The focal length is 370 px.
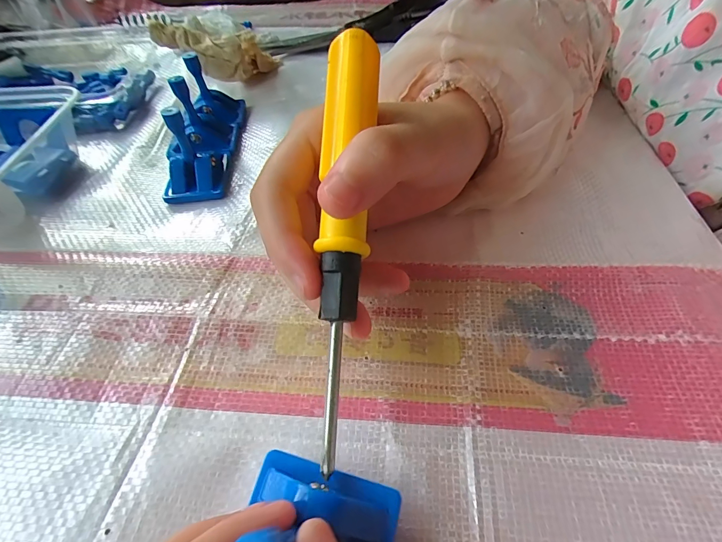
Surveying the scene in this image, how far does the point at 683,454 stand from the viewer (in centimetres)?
12.0

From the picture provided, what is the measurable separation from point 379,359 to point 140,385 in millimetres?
94

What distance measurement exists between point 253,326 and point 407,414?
7.2cm

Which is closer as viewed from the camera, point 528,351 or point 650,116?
point 528,351

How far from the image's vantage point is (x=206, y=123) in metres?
0.246

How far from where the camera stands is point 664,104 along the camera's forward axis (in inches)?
8.50

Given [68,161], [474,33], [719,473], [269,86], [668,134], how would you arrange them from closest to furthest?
[719,473]
[474,33]
[668,134]
[68,161]
[269,86]

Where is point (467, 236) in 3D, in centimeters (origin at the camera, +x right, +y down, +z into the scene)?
(5.4, -1.8, 18.7)

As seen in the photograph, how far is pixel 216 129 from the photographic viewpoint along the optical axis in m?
0.250

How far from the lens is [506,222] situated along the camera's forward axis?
0.630 ft

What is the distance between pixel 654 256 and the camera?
6.67 inches

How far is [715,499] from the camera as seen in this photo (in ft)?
0.365

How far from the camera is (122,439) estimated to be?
0.131m

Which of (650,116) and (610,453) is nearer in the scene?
(610,453)

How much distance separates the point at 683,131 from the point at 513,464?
21.7 centimetres

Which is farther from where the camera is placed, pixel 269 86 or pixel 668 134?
pixel 269 86

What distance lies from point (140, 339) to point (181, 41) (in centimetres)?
23.7

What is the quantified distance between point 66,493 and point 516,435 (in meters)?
0.150

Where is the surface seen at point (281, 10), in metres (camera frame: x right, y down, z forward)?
(-0.093, -0.303, 0.429)

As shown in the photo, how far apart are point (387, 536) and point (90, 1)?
0.600 m

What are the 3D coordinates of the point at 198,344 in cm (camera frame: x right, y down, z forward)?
(-6.8, 3.1, 15.4)

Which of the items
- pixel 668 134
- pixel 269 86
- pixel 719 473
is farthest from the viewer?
pixel 269 86

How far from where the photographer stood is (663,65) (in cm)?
21.2
